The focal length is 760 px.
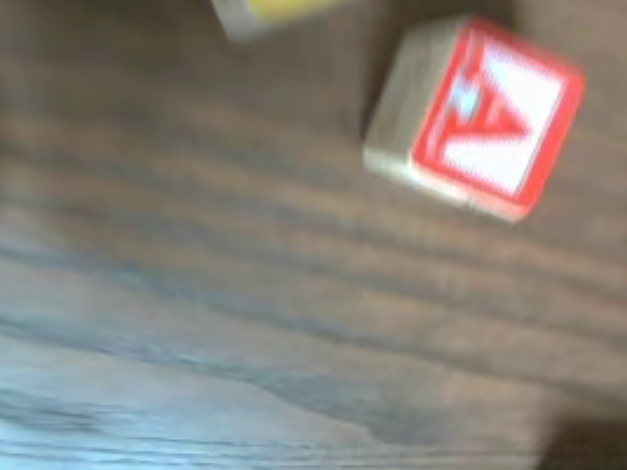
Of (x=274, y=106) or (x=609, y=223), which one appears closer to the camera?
(x=274, y=106)

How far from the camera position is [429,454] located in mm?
192

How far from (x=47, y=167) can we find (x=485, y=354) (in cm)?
11.4

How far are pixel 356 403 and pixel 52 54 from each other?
10.5 centimetres

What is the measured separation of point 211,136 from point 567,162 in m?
0.088

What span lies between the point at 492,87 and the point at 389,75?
0.030 metres

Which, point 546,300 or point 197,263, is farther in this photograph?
point 546,300

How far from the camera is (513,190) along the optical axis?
6.03 inches

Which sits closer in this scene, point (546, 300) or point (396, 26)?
point (396, 26)

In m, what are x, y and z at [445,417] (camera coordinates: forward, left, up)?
(0.192, -0.033, -0.046)

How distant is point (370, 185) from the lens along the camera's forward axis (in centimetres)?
17.7

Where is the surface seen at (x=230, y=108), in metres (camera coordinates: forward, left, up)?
(0.166, 0.018, 0.027)

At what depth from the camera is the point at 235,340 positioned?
17.5 cm

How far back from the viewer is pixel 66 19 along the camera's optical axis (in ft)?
0.508

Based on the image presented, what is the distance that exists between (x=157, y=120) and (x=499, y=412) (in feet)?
0.369

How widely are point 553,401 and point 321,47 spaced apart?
10.9cm

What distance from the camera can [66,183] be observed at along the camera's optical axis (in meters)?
0.160

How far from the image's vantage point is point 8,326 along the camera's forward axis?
6.34 inches

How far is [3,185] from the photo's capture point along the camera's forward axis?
0.156 meters

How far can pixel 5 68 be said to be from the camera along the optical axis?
15.3 cm

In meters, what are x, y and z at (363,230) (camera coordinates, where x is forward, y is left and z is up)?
(0.179, -0.012, 0.001)
